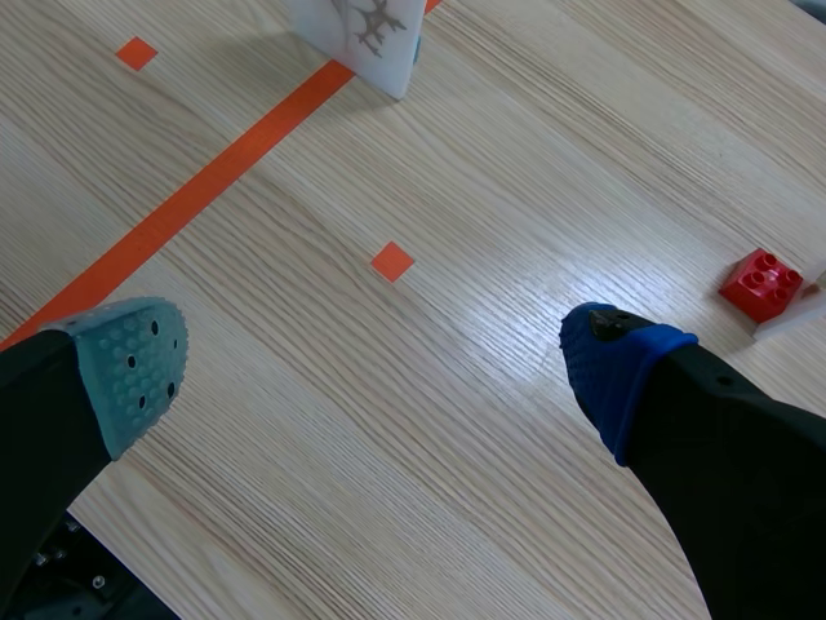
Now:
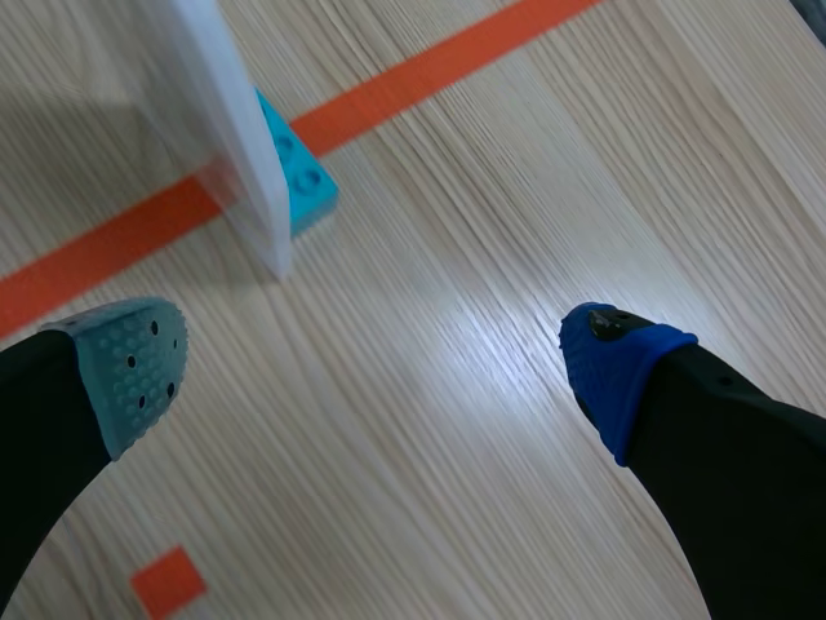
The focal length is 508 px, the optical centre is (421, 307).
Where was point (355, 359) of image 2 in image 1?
[454, 133]
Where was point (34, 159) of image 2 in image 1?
[245, 68]
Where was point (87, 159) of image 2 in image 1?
[272, 62]
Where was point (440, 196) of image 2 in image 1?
[471, 42]
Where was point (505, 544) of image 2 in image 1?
[574, 213]
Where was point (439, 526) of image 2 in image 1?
[533, 209]
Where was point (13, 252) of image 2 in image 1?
[251, 115]
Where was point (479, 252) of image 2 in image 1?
[504, 66]
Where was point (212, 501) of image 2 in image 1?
[401, 218]
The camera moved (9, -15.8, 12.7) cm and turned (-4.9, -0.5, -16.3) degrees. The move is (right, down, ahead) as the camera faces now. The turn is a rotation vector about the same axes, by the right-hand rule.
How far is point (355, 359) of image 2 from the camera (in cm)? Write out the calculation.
In image 1: (454, 133)
Lens distortion: small
With the camera's turn undone = (454, 133) rotated by (4.9, 0.5, 16.3) degrees = (515, 101)
Parallax in y = 101 − 359 = -258 px
Pixels from centre = 101 − 307 = -206 px
Depth = (focal length × move down − pixels from centre × move ahead) / parallax = (508 × (-15.8) − (-206) × 12.7) / (-258) = (-8026.4 − (-2616.2)) / (-258) = -5410.2 / (-258) = 21.0 cm
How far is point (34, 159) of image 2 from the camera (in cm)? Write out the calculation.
In image 1: (245, 68)
Lens distortion: small
With the camera's turn undone = (245, 68) rotated by (4.9, 0.5, 16.3) degrees = (325, -28)
Parallax in x = 325 − 34 = 291 px
Pixels from centre = 325 − 421 = -96 px
Depth = (focal length × move right − pixels from centre × move ahead) / parallax = (508 × 9 − (-96) × 12.7) / 291 = (4572 − (-1219.2)) / 291 = 5791.2 / 291 = 19.9 cm
